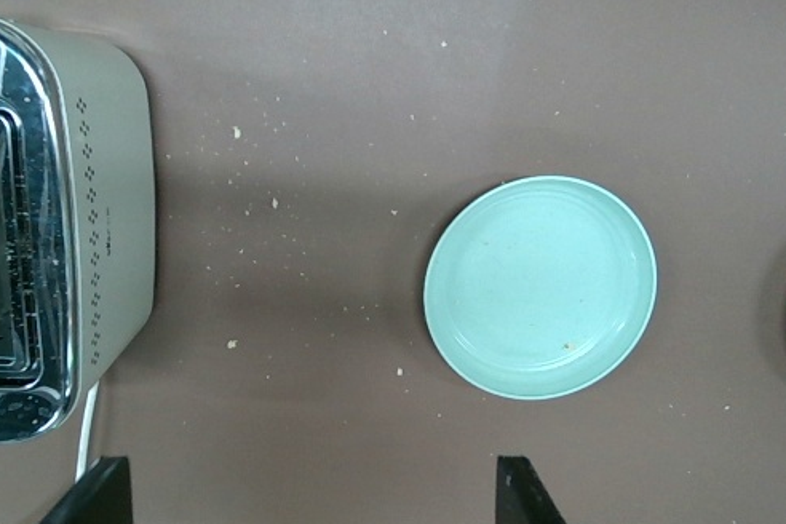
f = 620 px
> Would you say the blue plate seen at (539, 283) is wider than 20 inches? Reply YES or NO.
NO.
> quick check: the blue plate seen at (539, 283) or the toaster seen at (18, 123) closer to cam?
The toaster sits closer.
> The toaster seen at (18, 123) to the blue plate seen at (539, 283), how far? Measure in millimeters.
I get 412 millimeters.
